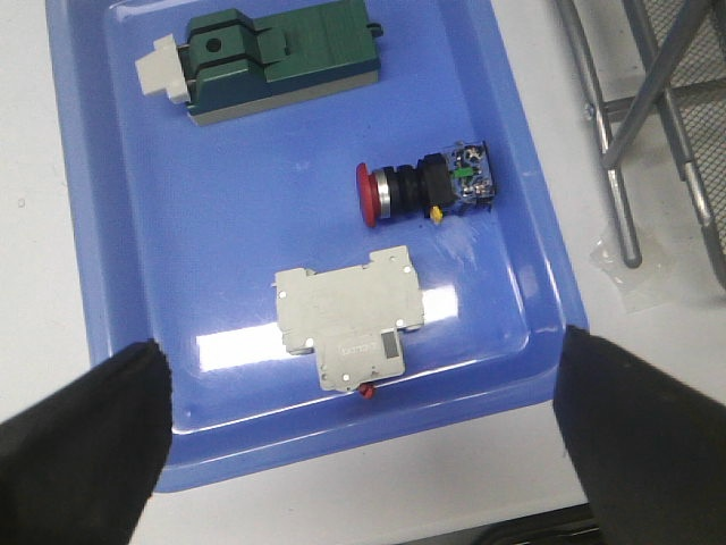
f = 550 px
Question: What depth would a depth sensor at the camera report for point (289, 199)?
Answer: 34.5cm

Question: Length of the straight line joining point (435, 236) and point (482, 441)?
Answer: 12.0cm

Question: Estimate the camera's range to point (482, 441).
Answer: 31.5cm

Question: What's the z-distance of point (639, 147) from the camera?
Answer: 34.6cm

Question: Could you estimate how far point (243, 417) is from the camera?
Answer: 32.1cm

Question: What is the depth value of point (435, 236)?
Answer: 33.6cm

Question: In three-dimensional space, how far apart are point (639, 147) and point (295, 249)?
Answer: 22.1cm

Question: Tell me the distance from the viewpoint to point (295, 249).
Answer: 33.8cm

